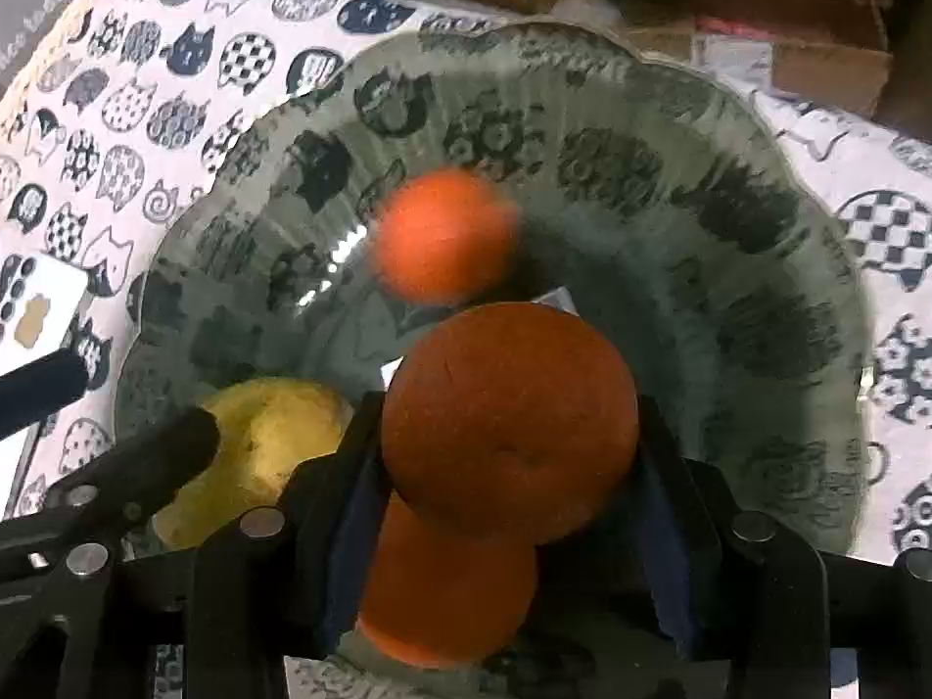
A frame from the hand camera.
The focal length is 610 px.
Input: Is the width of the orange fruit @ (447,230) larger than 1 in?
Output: yep
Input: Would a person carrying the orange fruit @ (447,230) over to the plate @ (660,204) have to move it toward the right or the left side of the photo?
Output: right
